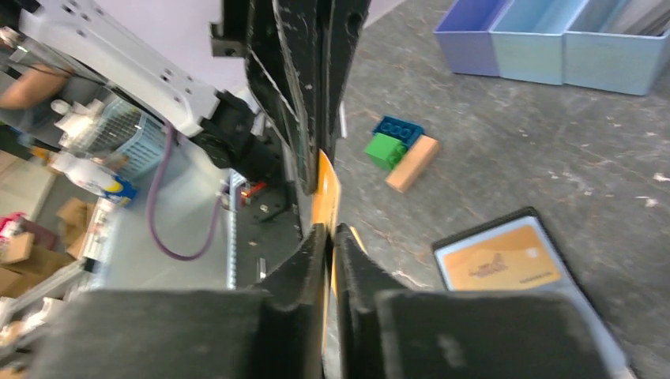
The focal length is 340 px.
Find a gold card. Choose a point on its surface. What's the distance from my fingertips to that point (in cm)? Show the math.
Where the fingertips would meet: at (329, 229), depth ≈ 15.0 cm
Gold card: at (506, 264), depth ≈ 30.5 cm
Forward = object depth − fingertip depth = 30.5 − 15.0 = 15.5 cm
Right of the fingertips ≈ 15.7 cm
Down from the fingertips ≈ 4.9 cm
Straight-line distance = √(forward² + right² + down²) = √(15.5² + 15.7² + 4.9²) = 22.6 cm
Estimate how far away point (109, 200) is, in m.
0.747
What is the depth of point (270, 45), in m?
0.173
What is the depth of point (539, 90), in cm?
38.7
